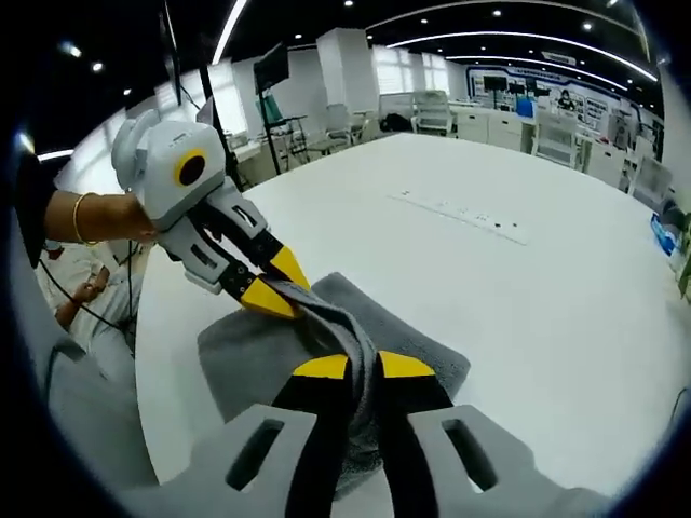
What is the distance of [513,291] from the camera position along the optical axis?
0.218 meters

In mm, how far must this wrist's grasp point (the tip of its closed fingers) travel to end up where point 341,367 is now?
42

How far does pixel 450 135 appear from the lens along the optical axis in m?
2.333

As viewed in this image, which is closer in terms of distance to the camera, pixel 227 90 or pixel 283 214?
pixel 283 214

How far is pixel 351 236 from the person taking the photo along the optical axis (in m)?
0.357

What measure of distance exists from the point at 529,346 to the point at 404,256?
0.195 metres

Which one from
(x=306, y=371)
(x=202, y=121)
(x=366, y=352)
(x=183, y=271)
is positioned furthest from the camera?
(x=202, y=121)

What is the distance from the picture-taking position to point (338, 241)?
1.161 feet

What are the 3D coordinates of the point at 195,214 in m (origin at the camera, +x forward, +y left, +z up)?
(0.155, 0.135, 0.031)

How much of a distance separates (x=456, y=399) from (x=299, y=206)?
455 mm

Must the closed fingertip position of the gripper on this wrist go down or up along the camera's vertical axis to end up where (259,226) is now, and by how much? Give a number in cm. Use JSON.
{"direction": "up", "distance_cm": 7.6}

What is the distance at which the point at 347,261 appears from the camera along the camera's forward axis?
312 millimetres

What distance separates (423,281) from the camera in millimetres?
261

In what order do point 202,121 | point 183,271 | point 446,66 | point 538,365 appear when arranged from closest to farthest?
point 538,365 → point 183,271 → point 202,121 → point 446,66

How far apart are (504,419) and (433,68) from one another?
725.6 centimetres

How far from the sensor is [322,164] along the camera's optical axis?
0.742m

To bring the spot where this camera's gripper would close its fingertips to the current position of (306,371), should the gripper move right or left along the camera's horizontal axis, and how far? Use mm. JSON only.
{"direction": "left", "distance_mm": 33}

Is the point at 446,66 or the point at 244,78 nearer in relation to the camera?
the point at 244,78

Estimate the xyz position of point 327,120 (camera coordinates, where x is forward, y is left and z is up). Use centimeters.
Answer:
(313.6, 46.7, 204.7)

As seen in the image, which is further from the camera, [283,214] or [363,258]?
[283,214]

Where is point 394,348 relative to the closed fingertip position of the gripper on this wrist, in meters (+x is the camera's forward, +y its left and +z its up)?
(0.061, -0.022, -0.031)

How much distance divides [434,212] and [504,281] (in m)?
0.185

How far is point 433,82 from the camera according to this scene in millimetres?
4819

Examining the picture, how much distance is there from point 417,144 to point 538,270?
2.359 feet

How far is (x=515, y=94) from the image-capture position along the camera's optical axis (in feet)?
11.302

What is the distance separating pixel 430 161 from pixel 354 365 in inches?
25.02

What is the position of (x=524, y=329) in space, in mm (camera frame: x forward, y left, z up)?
(178, -170, -80)
